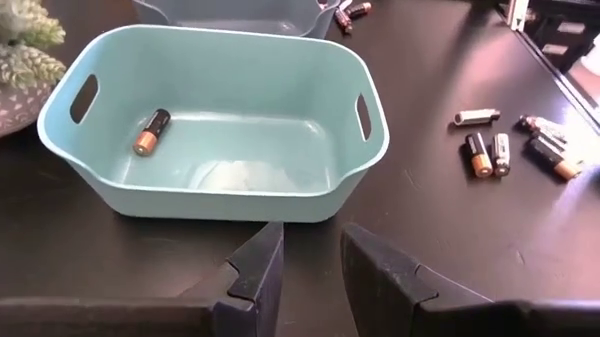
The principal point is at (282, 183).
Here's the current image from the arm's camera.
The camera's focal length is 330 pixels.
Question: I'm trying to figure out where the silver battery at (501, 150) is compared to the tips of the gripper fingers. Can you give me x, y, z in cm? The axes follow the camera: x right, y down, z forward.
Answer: 19.7, -5.0, 19.5

